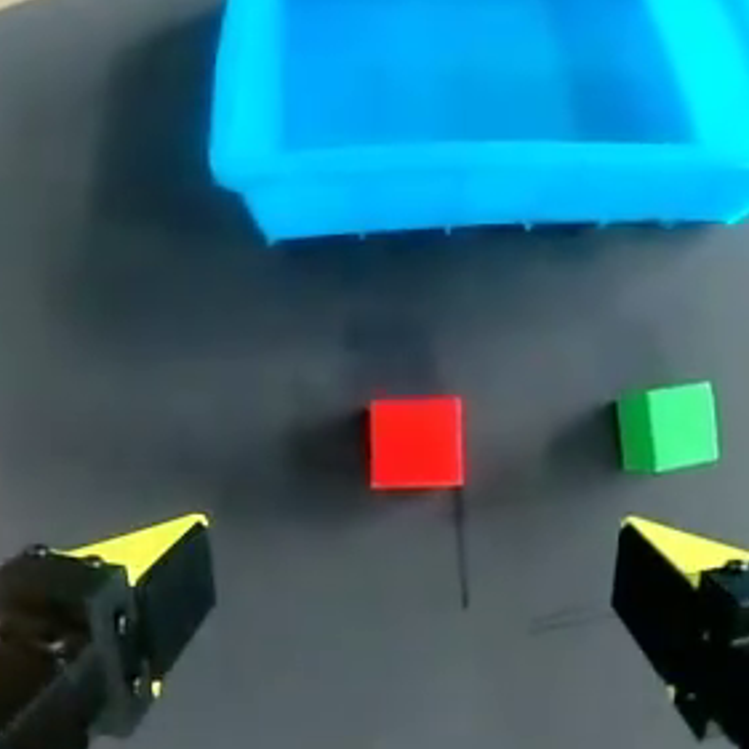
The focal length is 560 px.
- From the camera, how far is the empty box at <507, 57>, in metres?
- 0.248 m.
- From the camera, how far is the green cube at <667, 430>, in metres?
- 0.185 m.
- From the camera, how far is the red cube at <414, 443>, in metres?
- 0.183 m.
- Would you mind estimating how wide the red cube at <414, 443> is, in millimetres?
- 32 mm.
